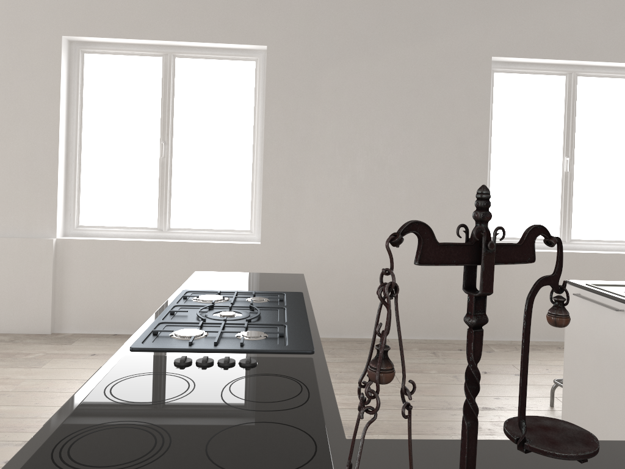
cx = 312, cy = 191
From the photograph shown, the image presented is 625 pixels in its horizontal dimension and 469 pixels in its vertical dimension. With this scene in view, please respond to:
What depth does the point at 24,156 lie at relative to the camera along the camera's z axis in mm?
4698

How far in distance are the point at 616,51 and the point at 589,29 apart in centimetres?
32

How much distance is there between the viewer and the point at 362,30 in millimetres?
4860

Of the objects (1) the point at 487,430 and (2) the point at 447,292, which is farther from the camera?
(2) the point at 447,292

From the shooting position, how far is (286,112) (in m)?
4.83

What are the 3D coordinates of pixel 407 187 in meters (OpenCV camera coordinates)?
(0.86, -0.03, 4.90)

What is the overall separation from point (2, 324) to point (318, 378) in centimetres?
432

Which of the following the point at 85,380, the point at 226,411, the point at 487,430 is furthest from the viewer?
the point at 85,380

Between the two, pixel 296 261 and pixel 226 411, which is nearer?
pixel 226 411

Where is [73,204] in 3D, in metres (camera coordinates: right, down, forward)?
(-2.16, 0.12, 4.88)

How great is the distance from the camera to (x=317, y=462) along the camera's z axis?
0.91m

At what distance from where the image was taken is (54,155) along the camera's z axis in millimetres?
4715

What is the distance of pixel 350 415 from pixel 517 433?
2.51m

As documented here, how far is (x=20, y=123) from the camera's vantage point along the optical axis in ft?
15.4

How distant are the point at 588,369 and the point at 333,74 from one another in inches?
123

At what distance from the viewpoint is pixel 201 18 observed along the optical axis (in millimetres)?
4772

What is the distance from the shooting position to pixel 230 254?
15.8ft

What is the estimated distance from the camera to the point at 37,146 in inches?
185

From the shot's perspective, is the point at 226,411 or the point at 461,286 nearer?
the point at 226,411

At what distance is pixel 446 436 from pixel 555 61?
3.62 metres

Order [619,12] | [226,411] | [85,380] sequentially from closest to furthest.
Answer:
[226,411]
[85,380]
[619,12]

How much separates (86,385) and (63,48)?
13.9 feet

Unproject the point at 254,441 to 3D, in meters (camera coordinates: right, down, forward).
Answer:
(-0.10, 0.45, 0.98)
